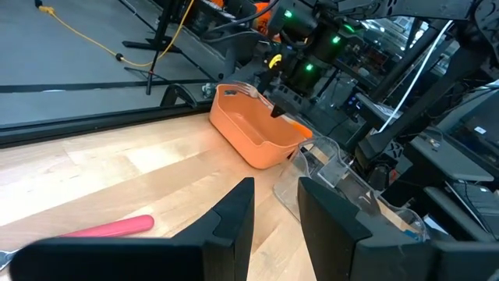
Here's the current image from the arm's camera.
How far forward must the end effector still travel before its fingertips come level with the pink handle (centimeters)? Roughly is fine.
about 15 cm
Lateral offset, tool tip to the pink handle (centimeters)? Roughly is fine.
15 cm left
